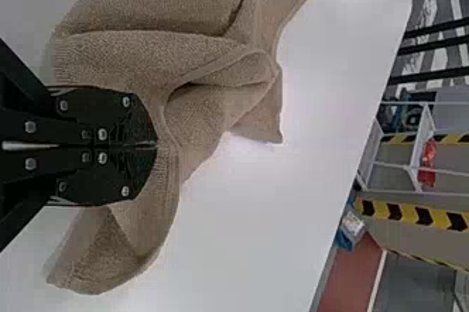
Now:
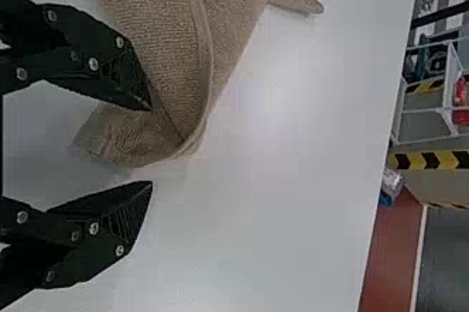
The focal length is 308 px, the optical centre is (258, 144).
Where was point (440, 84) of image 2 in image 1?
[412, 139]
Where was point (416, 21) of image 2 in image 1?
[398, 79]
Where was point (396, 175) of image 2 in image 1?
[359, 222]
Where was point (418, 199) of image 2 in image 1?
[379, 245]
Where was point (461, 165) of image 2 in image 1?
[420, 222]
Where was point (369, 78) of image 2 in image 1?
[321, 182]
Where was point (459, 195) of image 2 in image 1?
[417, 248]
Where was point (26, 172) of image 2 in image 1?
out of view
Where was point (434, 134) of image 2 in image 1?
[400, 188]
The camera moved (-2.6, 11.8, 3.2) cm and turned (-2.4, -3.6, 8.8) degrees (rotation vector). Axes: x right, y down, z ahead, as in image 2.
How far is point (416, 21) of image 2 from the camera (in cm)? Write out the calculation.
In image 1: (398, 79)
Lens distortion: small
With the camera's turn undone = (398, 79) rotated by (2.4, 3.6, -8.8) degrees = (411, 40)
Parallax in y = 40 - 21 = 19 px
Pixels from centre = 40 - 144 = -104 px
Depth = (focal length × move down - pixels from centre × move ahead) / parallax = (308 × 11.8 - (-104) × 3.2) / 19 = (3634.4 - (-332.8)) / 19 = 3967.2 / 19 = 208.8 cm
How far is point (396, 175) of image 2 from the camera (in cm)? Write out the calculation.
In image 1: (359, 222)
Lens distortion: small
With the camera's turn undone = (359, 222) rotated by (2.4, 3.6, -8.8) degrees = (390, 192)
Parallax in y = 192 - 175 = 17 px
Pixels from centre = 192 - 144 = 48 px
Depth = (focal length × move down - pixels from centre × move ahead) / parallax = (308 × 11.8 - 48 × 3.2) / 17 = (3634.4 - 153.6) / 17 = 3480.8 / 17 = 204.8 cm
